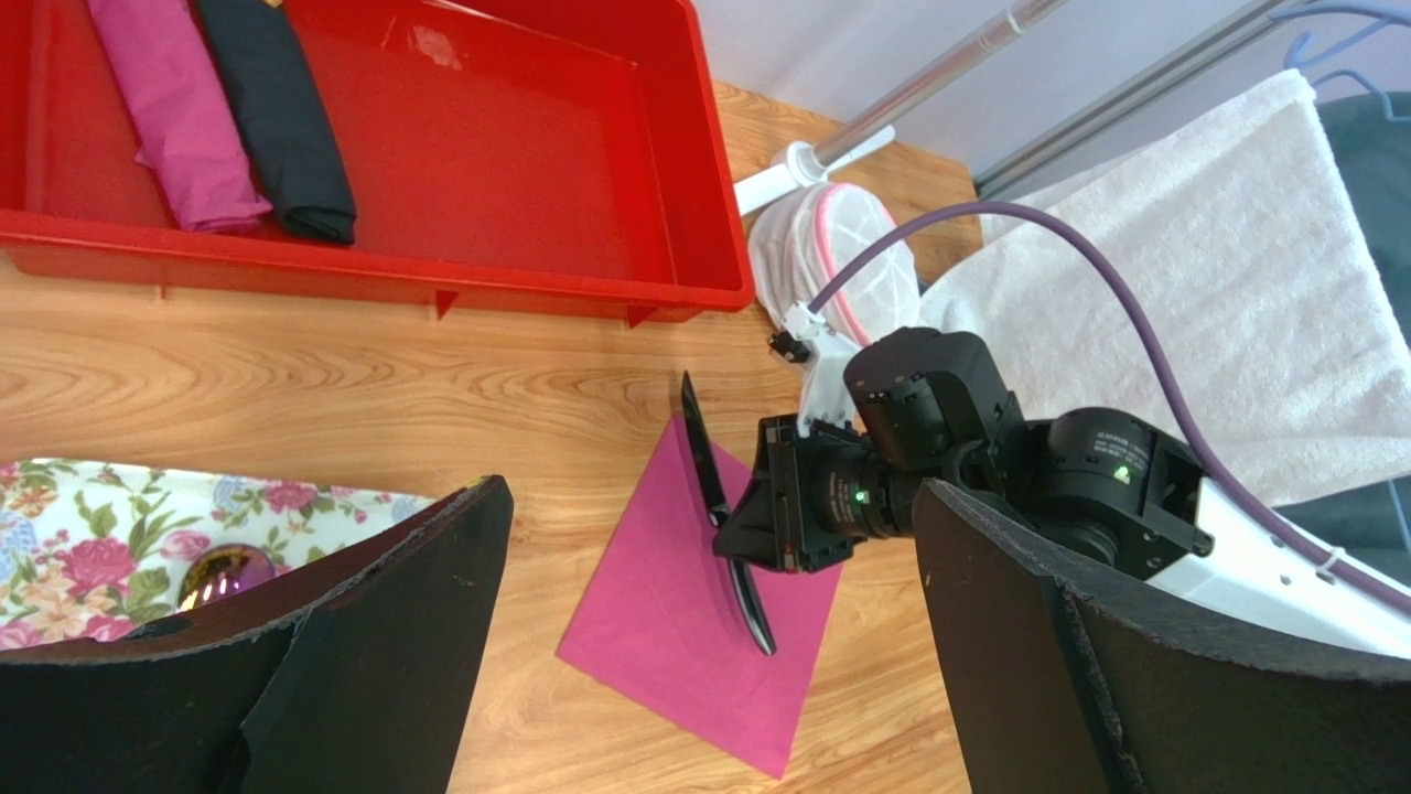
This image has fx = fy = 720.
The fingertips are 33.4 centimeters off the tabletop.
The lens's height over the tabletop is 45.4 centimeters.
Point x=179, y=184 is 2.7 centimeters above the tabletop.
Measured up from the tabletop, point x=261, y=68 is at 3.6 centimeters.
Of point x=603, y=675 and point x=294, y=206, point x=294, y=206 is higher.
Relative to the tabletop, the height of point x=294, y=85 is 3.3 centimeters.
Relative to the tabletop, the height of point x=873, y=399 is 22.7 centimeters.
